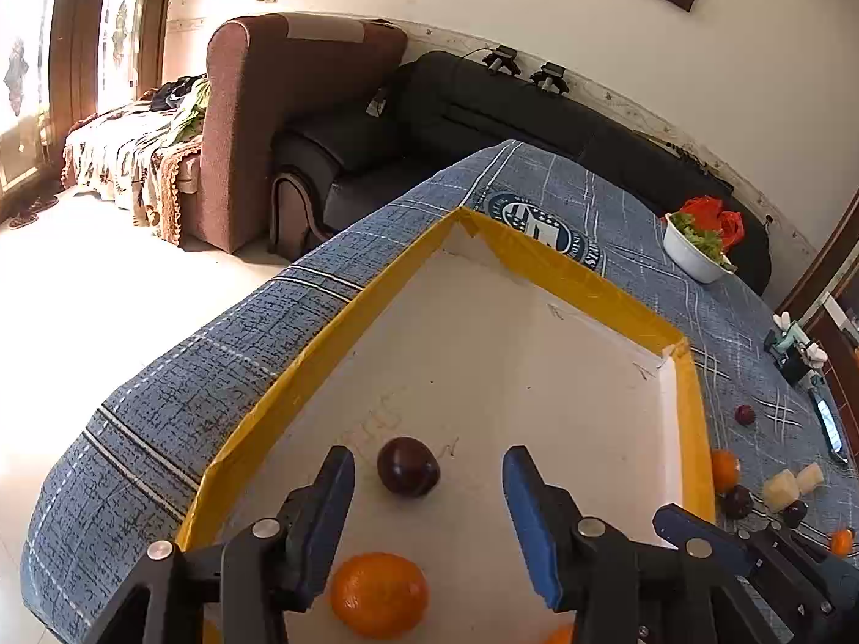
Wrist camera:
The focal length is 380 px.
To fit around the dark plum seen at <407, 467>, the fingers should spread 1.1 inches.
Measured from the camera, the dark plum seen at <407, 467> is 6.0 inches away.
